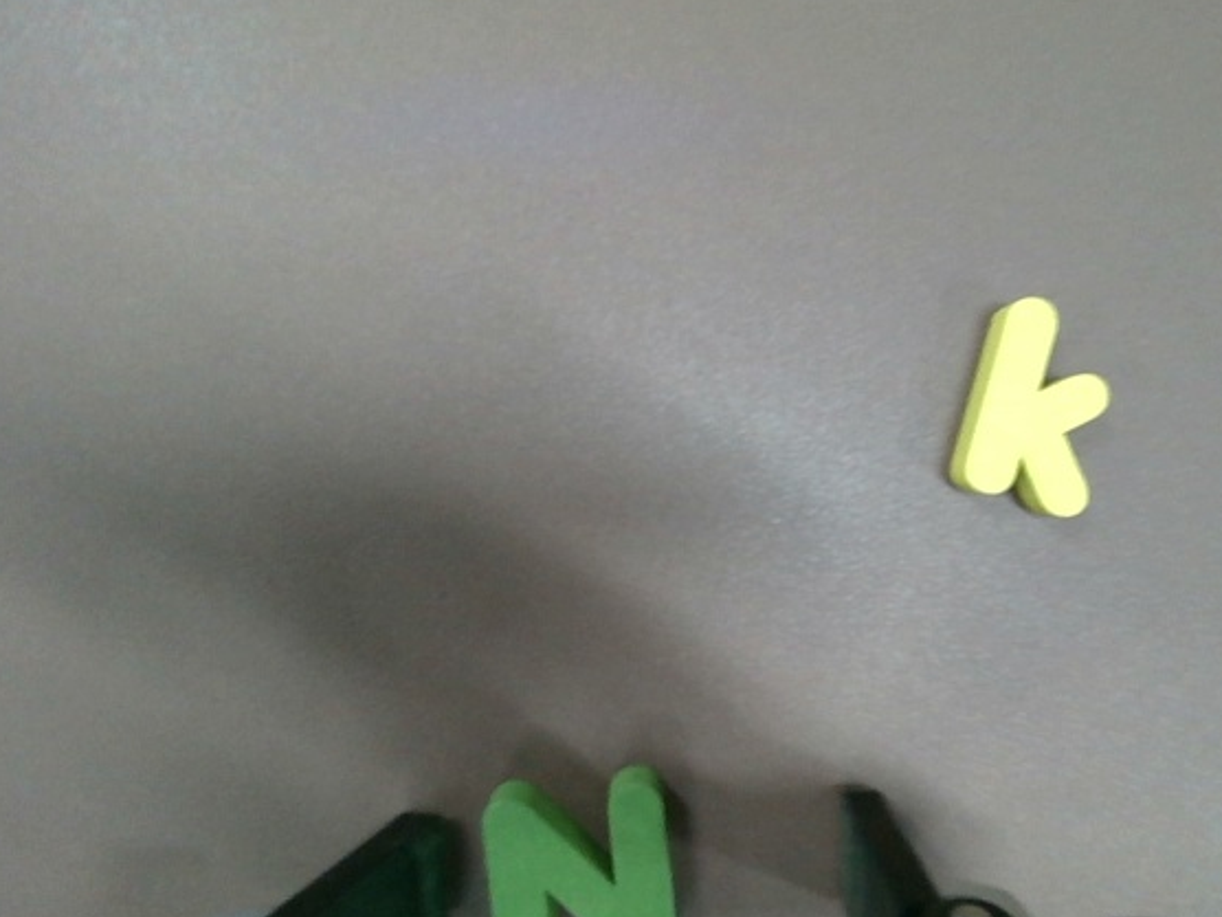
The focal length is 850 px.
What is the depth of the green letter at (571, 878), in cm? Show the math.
Real size ~ 2.9 cm
Endpoints: (490, 888), (671, 866)
Size in the image = sqrt((671 - 490)**2 + (888 - 866)**2) = 182 px
Depth = focal length * real size / size in the image = 850 * 2.9 / 182 = 13.5 cm
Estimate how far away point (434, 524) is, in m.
0.140
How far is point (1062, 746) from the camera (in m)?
0.150
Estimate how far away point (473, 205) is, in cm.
13.9
